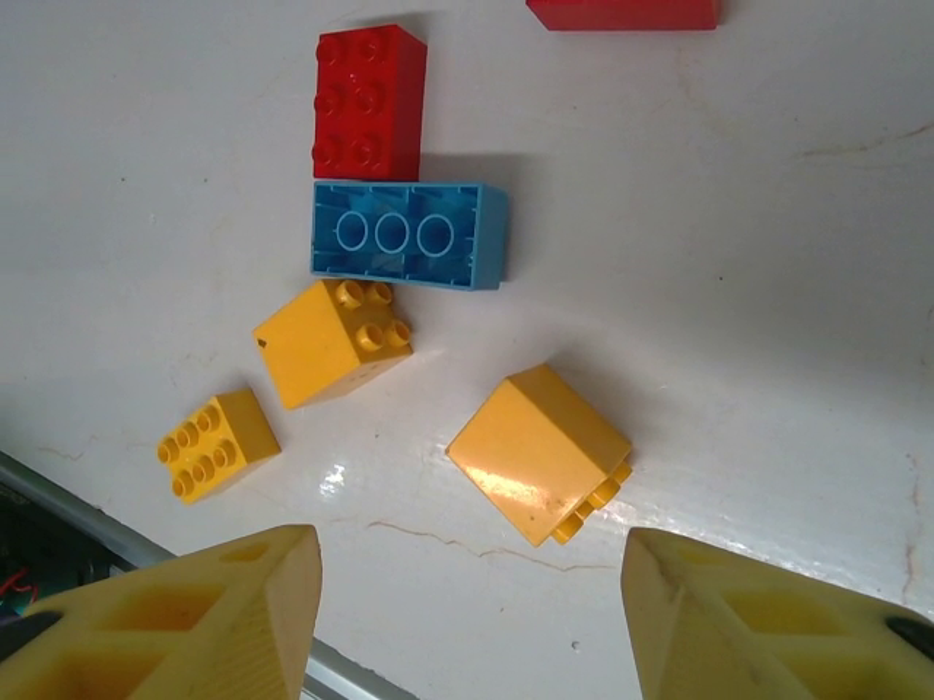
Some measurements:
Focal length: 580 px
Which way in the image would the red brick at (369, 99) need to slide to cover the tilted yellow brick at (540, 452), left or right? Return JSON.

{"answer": "right"}

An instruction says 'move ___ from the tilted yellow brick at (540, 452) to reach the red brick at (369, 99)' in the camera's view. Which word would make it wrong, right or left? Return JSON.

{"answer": "right"}

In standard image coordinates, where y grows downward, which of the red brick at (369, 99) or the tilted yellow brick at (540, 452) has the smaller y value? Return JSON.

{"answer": "the red brick"}

